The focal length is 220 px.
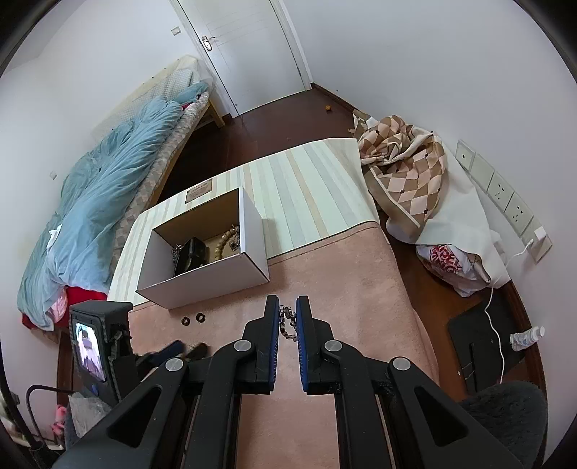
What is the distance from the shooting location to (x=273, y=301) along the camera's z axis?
0.360 ft

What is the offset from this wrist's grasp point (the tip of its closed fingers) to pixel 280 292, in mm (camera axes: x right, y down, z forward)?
(-10, 21, 139)

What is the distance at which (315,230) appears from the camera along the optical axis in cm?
30.5

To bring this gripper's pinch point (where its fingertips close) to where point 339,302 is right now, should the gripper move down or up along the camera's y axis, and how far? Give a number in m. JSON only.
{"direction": "down", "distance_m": 0.027}

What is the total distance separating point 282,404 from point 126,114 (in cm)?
269.1

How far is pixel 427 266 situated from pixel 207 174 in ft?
4.831

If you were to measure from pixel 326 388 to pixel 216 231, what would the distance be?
0.327 metres

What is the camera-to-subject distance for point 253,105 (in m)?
2.057

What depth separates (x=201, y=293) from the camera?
278 mm

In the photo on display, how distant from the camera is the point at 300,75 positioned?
1.853 meters

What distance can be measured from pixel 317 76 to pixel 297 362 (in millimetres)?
2323

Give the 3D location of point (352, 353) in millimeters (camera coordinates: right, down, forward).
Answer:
(23, 38, 70)

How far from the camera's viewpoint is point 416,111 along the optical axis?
0.652 metres

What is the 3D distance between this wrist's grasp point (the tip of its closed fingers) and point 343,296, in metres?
0.129

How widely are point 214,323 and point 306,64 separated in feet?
8.112

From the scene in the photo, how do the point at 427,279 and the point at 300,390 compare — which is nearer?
the point at 300,390

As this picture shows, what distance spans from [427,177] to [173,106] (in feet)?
4.827

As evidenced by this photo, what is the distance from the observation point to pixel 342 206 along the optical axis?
31.4cm

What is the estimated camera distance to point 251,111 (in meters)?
2.057

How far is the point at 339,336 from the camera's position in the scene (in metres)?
0.216

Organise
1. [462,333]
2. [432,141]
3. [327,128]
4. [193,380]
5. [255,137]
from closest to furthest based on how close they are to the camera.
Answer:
[193,380]
[462,333]
[432,141]
[327,128]
[255,137]

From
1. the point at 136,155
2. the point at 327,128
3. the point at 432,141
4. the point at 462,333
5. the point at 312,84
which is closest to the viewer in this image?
the point at 462,333

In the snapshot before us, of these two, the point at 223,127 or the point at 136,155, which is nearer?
the point at 136,155

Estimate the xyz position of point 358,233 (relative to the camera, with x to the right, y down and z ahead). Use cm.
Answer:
(9.3, -1.6, 28.0)

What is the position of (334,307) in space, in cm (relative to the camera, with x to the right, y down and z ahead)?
(5.3, 6.8, 23.6)

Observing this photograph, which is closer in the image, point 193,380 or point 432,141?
point 193,380

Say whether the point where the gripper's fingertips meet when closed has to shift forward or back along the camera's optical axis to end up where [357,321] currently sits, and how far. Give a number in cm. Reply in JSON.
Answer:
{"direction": "forward", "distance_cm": 9.0}
